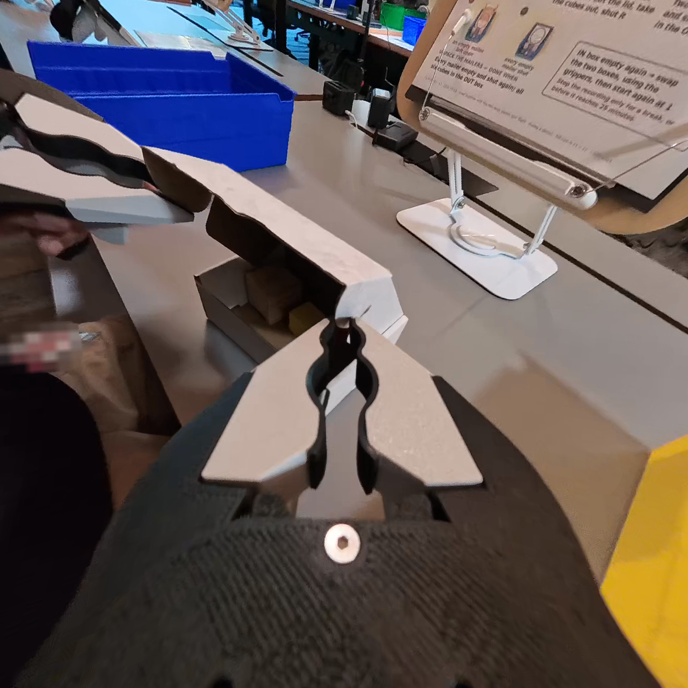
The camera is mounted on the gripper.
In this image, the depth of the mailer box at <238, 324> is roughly 239 mm.
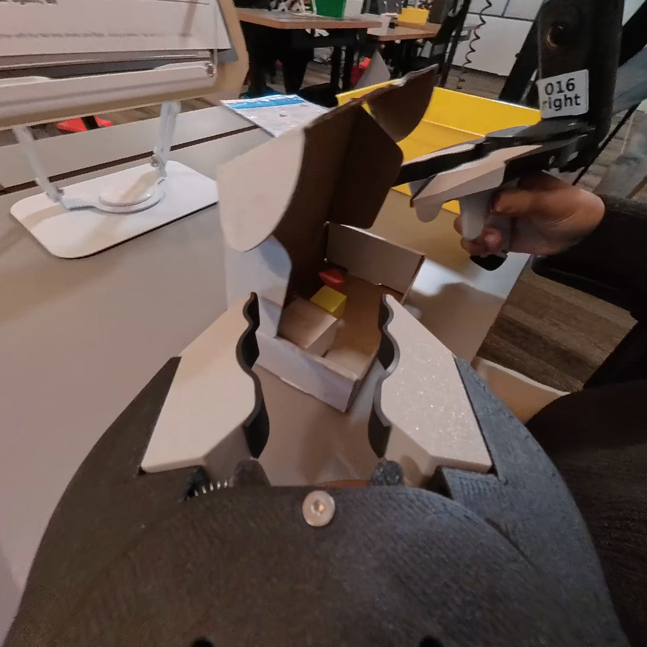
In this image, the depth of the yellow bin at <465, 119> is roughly 479 mm.
